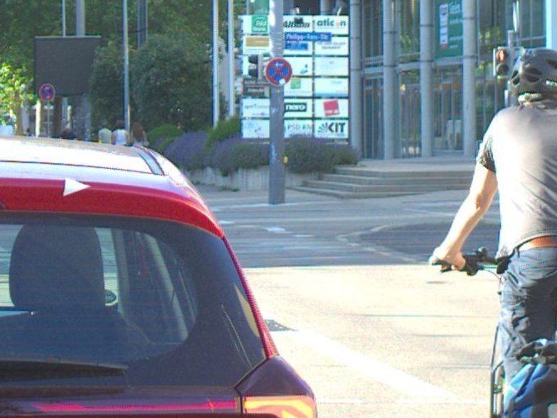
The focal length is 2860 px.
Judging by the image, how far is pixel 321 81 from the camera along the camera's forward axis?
68.9 metres

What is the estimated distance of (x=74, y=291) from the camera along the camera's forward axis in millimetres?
5281

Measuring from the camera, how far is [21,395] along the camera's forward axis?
16.9 ft

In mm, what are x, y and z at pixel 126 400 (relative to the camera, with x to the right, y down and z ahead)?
(-275, 342, 5167)

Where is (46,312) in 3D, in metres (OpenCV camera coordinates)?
(-0.42, 0.19, 5.22)

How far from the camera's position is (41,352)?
16.8ft

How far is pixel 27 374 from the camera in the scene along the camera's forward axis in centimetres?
520

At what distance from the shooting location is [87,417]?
5.14 m

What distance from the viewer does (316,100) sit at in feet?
226

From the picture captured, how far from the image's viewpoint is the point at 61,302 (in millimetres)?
6291

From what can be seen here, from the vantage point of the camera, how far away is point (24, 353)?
205 inches

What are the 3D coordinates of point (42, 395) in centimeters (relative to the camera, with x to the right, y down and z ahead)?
(-43, 33, 514)
